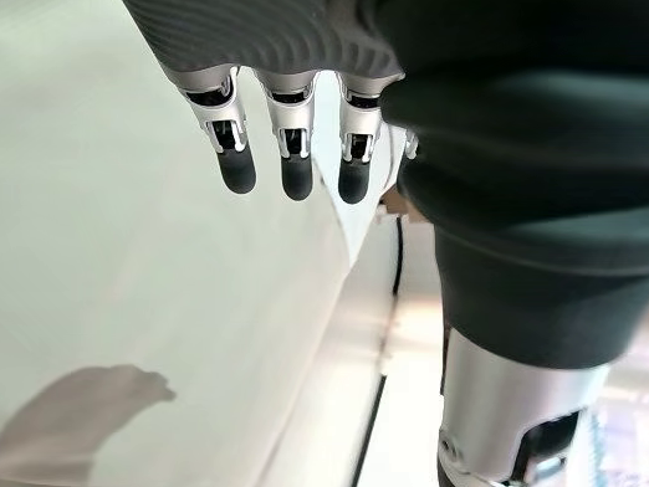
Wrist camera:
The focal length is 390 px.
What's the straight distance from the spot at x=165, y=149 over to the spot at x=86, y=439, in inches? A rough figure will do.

I'd say 10in.

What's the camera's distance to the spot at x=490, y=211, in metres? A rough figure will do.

About 0.05m from the camera.

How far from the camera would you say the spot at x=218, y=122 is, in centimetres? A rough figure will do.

It's about 14cm away.

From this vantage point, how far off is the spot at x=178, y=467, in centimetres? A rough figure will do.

40cm.

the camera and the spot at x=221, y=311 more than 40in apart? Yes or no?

No.

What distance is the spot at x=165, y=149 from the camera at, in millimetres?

It's 321mm away.

